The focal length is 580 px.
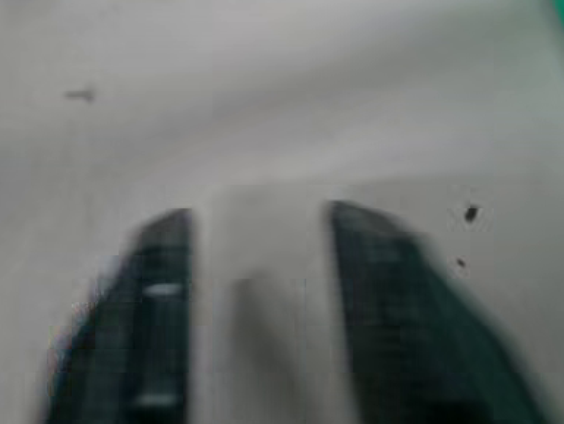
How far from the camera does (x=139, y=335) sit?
0.068 meters

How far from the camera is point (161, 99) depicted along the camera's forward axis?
138 millimetres

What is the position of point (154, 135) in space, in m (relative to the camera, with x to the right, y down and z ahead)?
(-0.030, -0.018, 0.132)

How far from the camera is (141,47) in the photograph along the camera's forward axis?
0.147 meters

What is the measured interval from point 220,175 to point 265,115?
1.9 cm

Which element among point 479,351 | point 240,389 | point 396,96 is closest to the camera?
point 479,351

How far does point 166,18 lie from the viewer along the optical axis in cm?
15.3

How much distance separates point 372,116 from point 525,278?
0.045 meters

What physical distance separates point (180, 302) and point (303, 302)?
0.038 meters

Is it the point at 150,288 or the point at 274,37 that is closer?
the point at 150,288

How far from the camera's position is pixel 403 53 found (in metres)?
0.139

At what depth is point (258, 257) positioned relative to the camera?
0.114 meters

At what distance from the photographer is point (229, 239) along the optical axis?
11.6 cm

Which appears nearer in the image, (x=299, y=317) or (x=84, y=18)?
(x=299, y=317)

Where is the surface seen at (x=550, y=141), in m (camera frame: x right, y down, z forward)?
(0.054, -0.015, 0.125)

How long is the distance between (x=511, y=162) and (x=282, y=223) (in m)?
0.048

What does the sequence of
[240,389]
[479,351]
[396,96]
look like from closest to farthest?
[479,351] < [240,389] < [396,96]

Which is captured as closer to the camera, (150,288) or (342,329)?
(150,288)

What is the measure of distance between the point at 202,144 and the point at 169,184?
12 millimetres

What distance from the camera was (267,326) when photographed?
10.7 centimetres

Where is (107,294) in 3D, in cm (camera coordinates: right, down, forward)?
(-2.3, 1.1, 7.5)

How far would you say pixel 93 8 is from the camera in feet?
0.516
